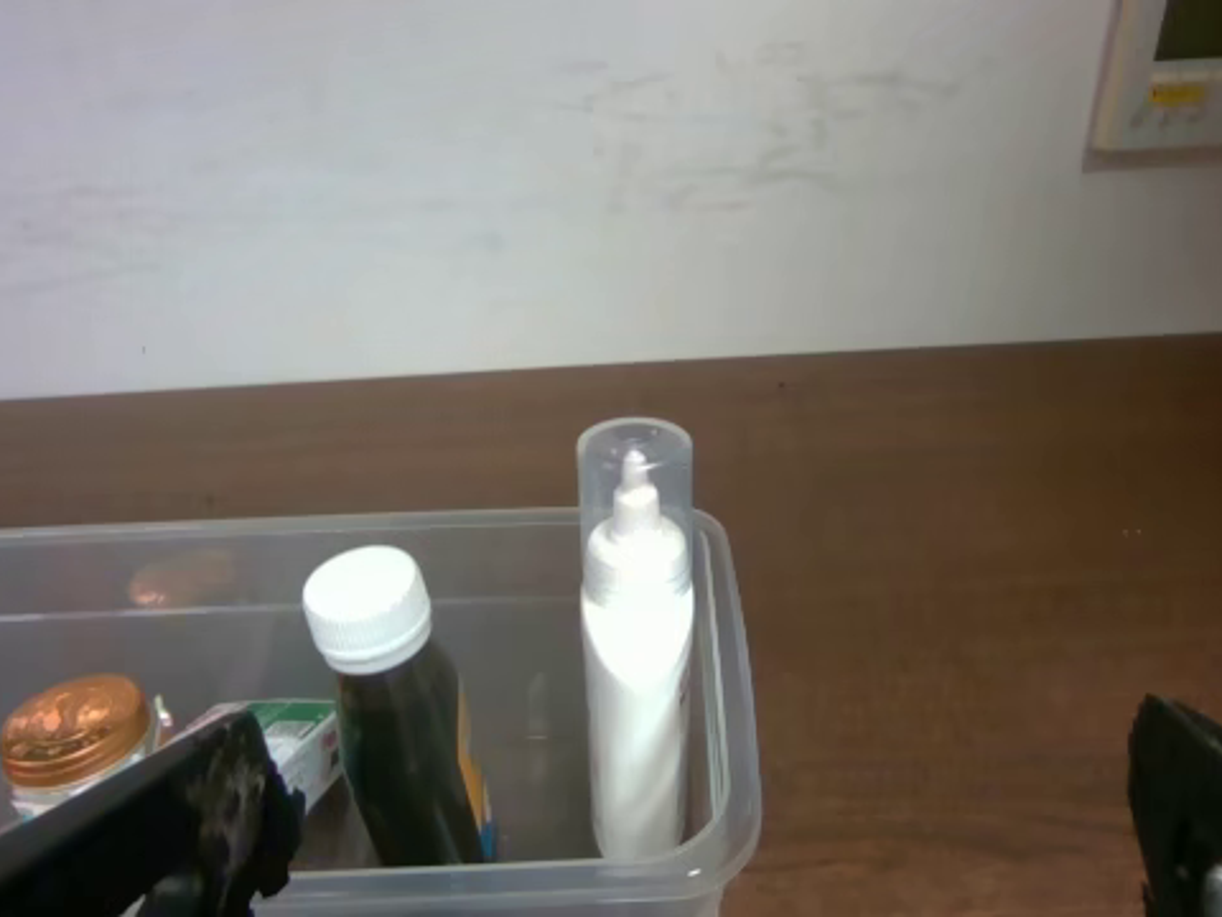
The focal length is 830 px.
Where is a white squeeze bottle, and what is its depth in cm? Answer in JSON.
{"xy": [637, 551], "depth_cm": 21.0}
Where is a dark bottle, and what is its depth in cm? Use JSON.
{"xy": [400, 711], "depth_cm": 20.2}
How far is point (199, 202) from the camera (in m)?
0.56
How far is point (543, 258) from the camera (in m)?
0.59
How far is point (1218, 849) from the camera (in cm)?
7.3
